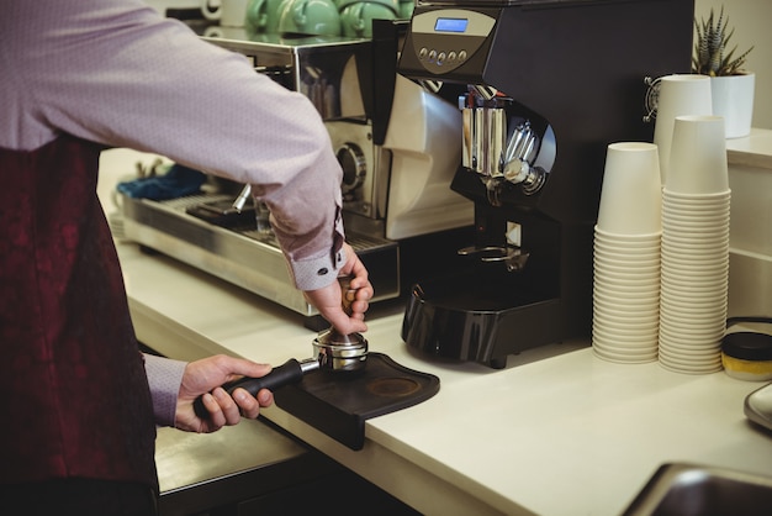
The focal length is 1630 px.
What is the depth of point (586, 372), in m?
2.04
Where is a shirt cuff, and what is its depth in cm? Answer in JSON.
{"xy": [164, 387], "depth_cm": 185.6}
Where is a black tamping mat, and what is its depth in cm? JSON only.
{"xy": [355, 396], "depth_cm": 197.6}
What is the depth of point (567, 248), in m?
2.08
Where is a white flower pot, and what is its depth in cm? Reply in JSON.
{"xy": [734, 103], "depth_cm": 218.9}
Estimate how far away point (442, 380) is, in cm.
203.6
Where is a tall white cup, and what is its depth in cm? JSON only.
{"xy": [678, 105], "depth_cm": 204.8}
